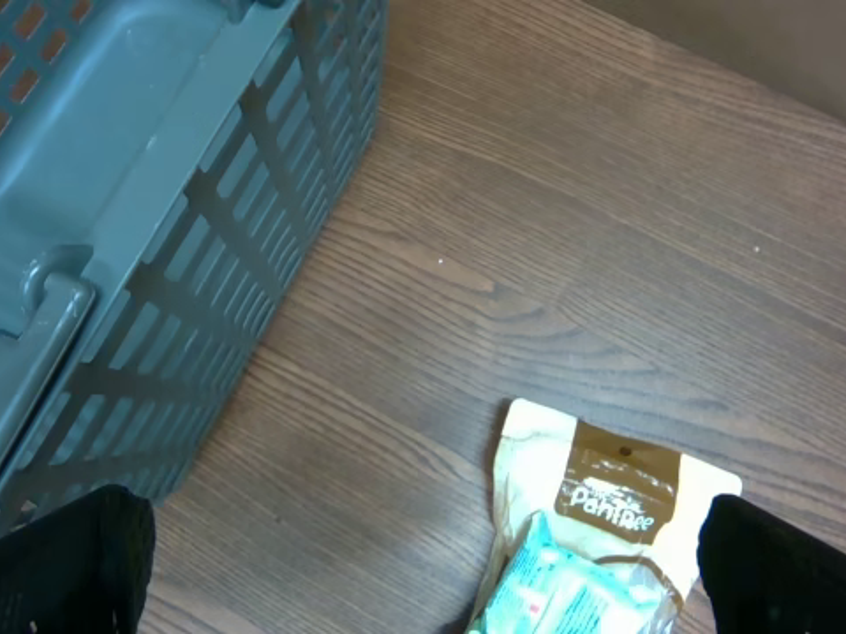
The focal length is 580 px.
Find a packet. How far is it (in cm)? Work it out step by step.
Location: (603, 495)
Edge pixels: (494, 514), (693, 581)
Size in the image = √((693 − 494)² + (581 − 514)²) = 210 px
Real size ≈ 12.6 cm
Distance = focal length × real size ÷ size in the image = 580 × 12.6 ÷ 210 = 34.8 cm
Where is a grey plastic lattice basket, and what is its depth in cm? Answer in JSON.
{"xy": [110, 147], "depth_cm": 41.9}
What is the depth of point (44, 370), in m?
0.134
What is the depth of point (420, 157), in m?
0.445
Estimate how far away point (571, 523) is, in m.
0.348
